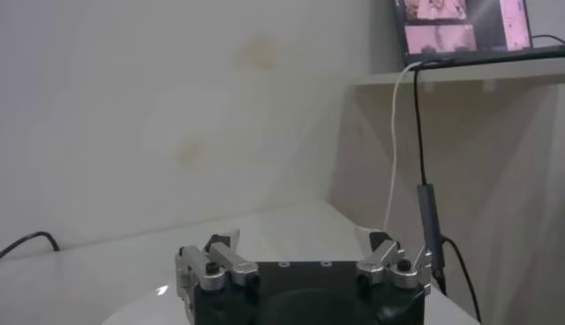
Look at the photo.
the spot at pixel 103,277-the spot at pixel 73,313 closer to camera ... spot at pixel 73,313
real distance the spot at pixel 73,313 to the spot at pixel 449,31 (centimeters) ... 82.8
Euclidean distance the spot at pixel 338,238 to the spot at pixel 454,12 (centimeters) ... 55.5
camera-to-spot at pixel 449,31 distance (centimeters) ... 63.0
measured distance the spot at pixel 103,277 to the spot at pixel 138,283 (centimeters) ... 6.4
